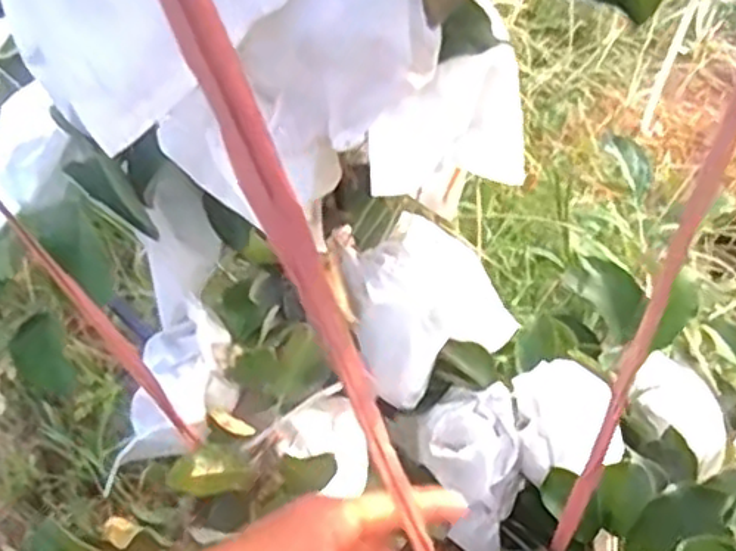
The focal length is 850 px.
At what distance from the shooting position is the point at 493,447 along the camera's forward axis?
58.3 cm

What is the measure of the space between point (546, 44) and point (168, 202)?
10.72 inches

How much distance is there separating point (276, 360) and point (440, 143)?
7.34 inches

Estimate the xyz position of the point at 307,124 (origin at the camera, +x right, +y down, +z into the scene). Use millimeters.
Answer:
(-28, -69, 385)

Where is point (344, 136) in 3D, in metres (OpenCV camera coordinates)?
(-0.011, -0.064, 0.391)

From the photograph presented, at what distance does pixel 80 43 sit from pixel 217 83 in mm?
161

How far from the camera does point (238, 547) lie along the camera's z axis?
0.340m

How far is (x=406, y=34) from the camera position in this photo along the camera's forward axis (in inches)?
13.25

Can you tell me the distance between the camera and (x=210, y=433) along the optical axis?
0.527 m

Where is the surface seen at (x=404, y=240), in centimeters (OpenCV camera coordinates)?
(2.4, -2.3, 56.3)

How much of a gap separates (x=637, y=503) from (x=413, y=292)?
0.196 m

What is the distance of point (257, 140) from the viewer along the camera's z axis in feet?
0.610

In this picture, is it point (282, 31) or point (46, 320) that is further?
point (46, 320)

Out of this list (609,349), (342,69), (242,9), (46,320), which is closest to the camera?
(242,9)

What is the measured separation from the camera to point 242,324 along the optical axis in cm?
52.9

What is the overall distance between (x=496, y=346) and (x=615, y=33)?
23.1 centimetres

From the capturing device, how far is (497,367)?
2.010 feet

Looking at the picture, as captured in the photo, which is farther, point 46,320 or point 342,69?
point 46,320

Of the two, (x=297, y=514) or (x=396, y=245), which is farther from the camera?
(x=396, y=245)

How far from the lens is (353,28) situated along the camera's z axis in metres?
0.331

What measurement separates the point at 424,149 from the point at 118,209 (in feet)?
0.604

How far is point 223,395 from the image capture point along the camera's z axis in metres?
0.532

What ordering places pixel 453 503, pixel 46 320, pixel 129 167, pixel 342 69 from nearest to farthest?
pixel 342 69
pixel 453 503
pixel 129 167
pixel 46 320
